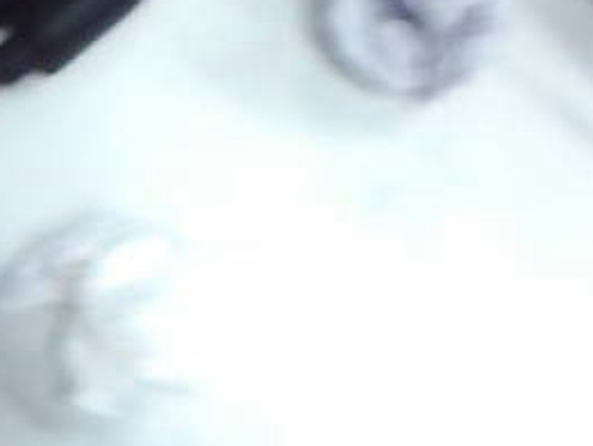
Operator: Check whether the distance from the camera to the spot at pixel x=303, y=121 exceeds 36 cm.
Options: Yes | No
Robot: No
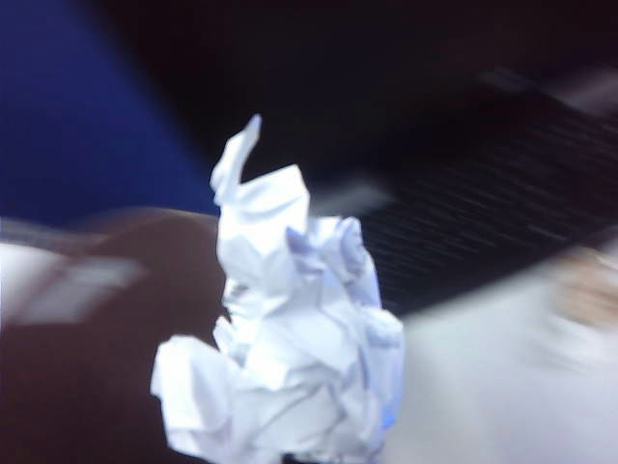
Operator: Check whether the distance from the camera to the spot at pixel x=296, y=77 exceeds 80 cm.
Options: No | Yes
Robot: No
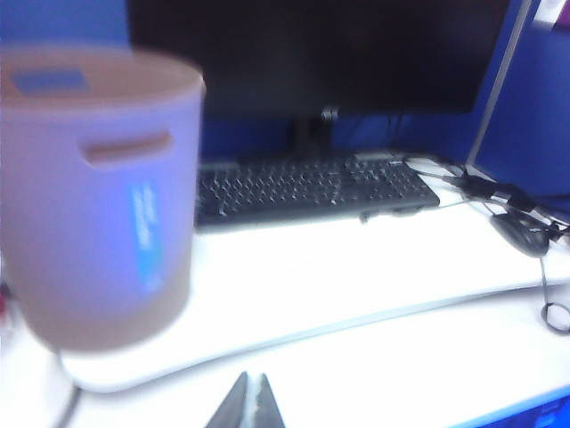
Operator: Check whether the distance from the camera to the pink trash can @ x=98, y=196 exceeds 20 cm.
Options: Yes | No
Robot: Yes
